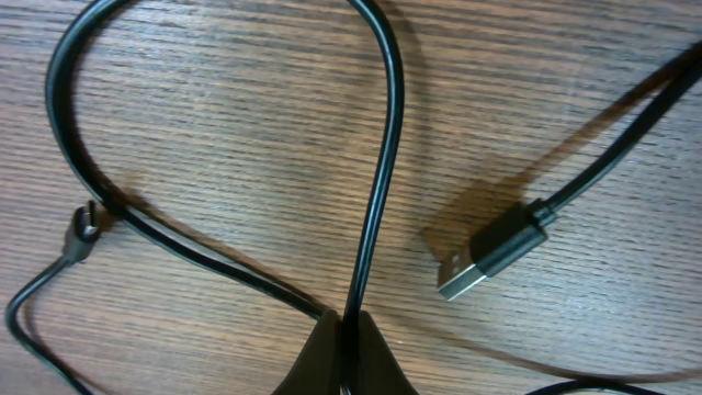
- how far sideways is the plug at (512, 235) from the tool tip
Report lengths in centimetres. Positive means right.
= 4
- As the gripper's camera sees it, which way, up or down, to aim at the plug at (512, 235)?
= up
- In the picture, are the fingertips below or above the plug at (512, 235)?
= below
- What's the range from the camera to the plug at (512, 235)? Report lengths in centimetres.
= 8
